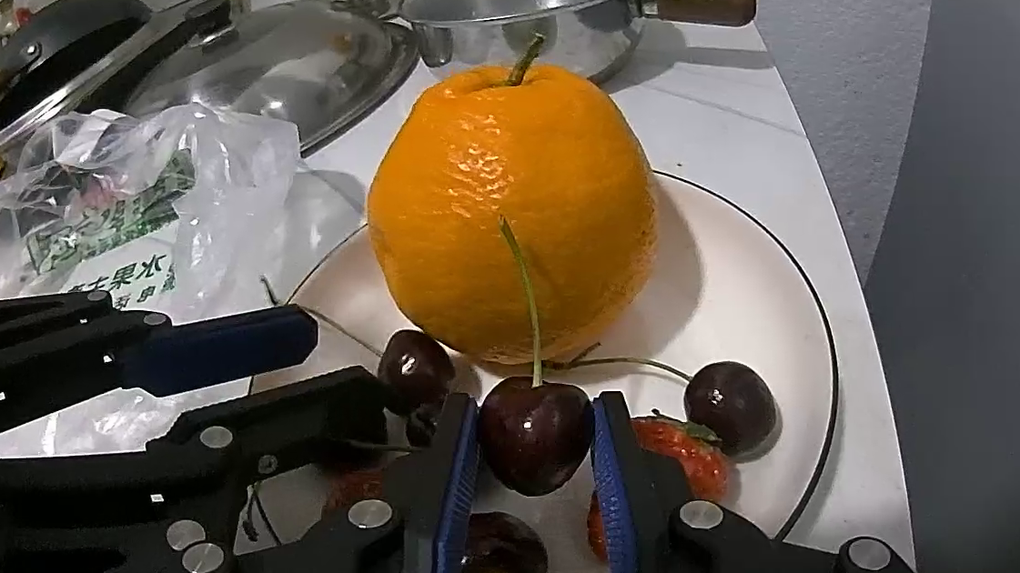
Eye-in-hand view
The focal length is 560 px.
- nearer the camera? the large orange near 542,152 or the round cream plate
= large orange
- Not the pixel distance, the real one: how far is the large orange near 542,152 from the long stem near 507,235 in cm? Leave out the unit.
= 2.3
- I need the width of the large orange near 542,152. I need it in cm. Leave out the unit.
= 8.4
